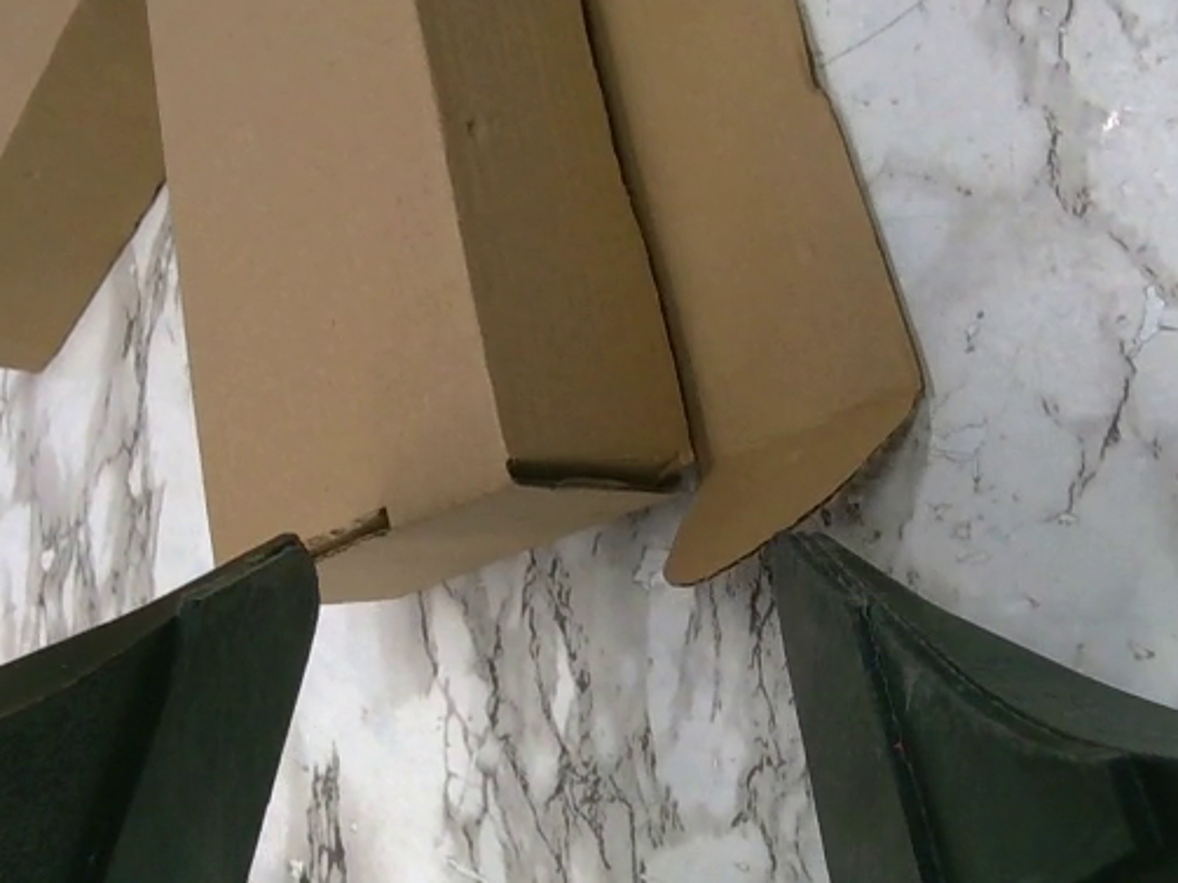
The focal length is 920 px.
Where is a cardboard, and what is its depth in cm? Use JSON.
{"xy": [432, 368], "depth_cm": 15.7}
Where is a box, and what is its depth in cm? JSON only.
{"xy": [15, 172], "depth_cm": 29.6}
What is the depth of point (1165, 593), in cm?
13.8
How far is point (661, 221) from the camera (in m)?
0.193
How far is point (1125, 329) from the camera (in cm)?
14.4
